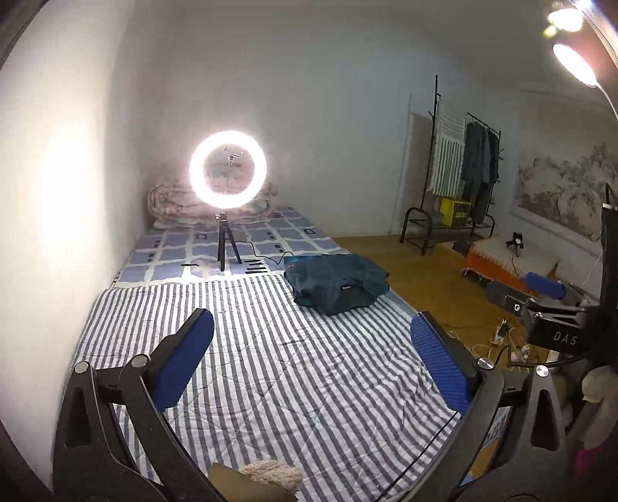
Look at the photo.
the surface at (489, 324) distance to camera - 1.18 m
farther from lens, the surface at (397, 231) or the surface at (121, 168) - the surface at (397, 231)
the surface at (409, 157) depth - 2.34 m
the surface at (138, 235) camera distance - 0.98 m
